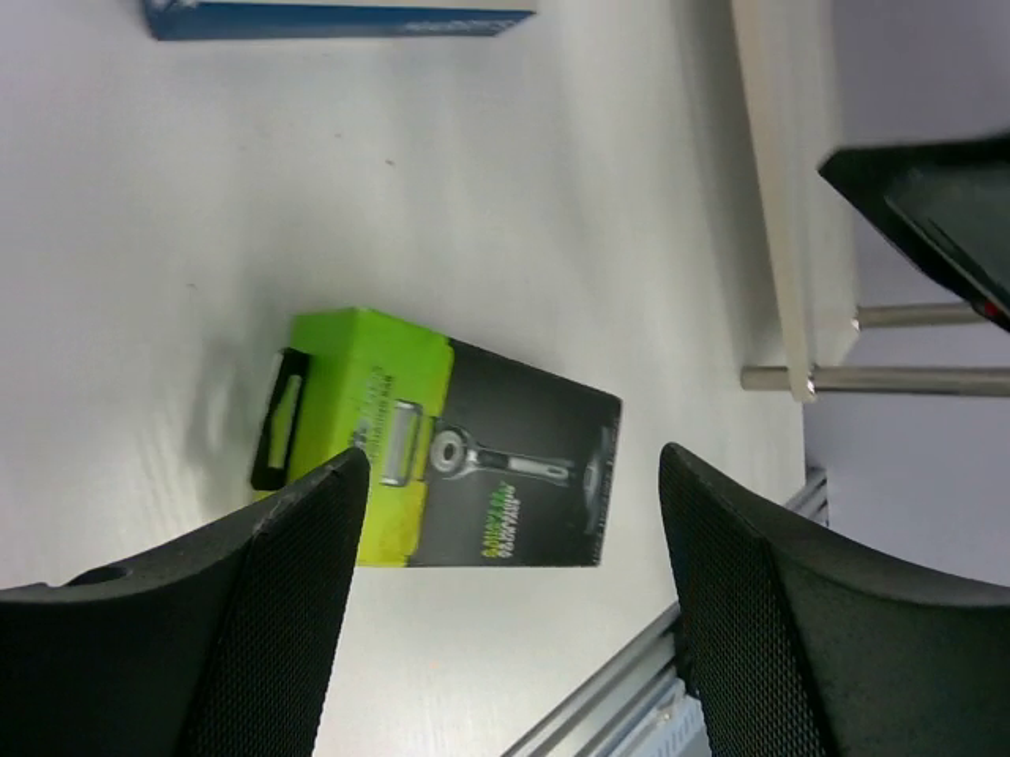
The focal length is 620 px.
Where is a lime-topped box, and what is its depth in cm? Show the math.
Position in the image: (490, 450)
Edges: (410, 564), (471, 347)
Size in the image = sqrt((471 - 410)^2 + (564 - 347)^2) = 225 px
Actual size ≈ 9.5 cm
Depth = focal length * actual size / size in the image = 620 * 9.5 / 225 = 26.2 cm
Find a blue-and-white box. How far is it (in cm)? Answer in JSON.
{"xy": [461, 22], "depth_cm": 30.9}
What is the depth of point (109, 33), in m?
0.216
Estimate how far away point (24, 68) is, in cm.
19.9
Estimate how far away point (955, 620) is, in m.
0.048
